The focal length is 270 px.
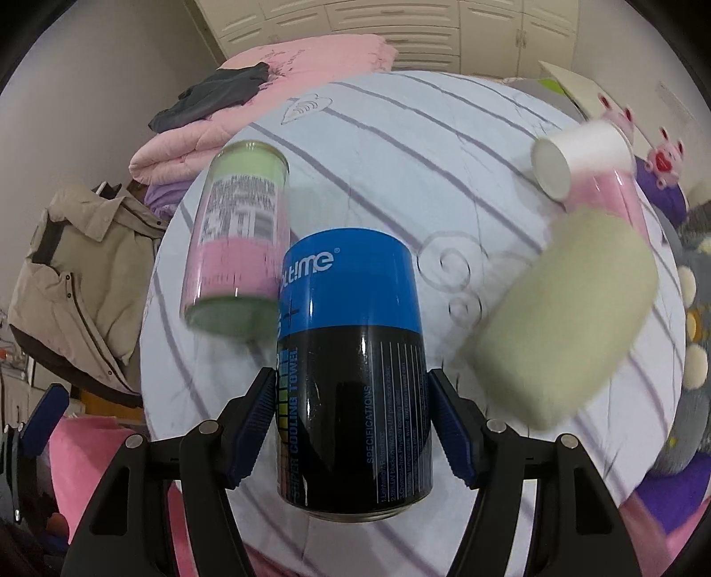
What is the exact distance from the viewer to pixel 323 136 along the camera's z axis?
243mm

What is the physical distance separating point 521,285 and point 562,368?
0.048 meters

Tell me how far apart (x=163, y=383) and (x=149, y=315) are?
0.071m

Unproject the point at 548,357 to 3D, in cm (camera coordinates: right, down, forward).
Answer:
(7.6, 2.1, 8.4)

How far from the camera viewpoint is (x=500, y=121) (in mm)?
216

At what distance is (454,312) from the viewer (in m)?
0.160

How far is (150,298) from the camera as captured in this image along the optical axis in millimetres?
214

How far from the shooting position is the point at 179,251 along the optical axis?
0.737 ft

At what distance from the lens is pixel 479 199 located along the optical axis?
0.185 metres

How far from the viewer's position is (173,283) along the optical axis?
0.211 metres

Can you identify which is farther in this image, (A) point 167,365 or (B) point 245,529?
(A) point 167,365

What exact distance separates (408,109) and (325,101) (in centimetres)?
10.7

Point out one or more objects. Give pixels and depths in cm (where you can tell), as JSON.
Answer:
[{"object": "pink-and-green jar", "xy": [240, 235], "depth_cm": 13.1}, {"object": "blue-and-black cup", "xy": [351, 369], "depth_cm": 8.9}, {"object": "white paper cup", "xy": [578, 156]}]

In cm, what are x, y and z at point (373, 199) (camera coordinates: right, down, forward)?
(1.7, -8.2, 20.2)

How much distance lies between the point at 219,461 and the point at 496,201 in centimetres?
23.1

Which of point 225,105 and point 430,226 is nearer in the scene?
point 430,226

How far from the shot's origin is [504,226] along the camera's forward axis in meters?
0.173

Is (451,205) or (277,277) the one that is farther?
(451,205)
